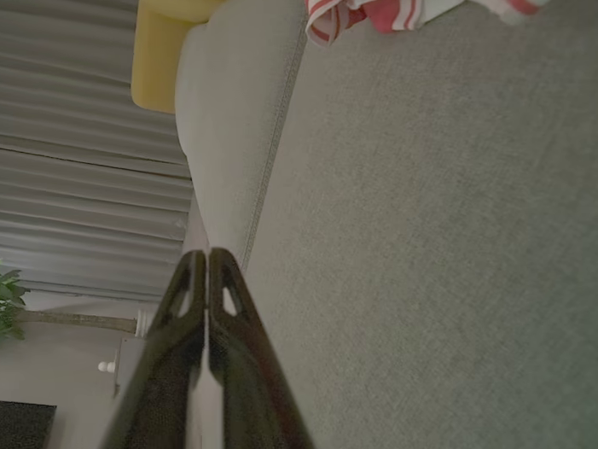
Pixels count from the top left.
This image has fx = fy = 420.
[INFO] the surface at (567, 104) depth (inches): 6
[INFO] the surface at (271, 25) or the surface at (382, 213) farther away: surface at (271, 25)
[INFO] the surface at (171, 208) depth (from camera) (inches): 151
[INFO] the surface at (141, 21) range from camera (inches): 100
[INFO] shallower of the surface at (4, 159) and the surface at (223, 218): surface at (223, 218)
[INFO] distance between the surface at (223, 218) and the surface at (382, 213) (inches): 20
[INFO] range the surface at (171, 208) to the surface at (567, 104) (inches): 153
